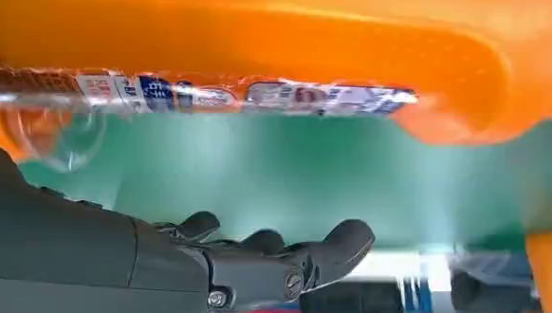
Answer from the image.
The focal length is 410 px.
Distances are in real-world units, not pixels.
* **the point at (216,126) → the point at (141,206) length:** 230 mm
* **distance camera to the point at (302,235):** 597 mm
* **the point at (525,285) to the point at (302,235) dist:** 420 mm
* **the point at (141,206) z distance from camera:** 472 mm
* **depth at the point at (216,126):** 289 mm
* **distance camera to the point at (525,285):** 716 mm
